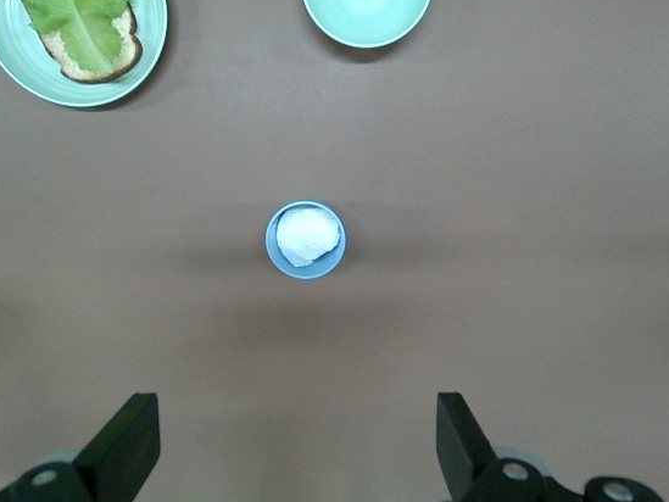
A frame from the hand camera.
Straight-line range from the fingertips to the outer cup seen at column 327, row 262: 342 mm.
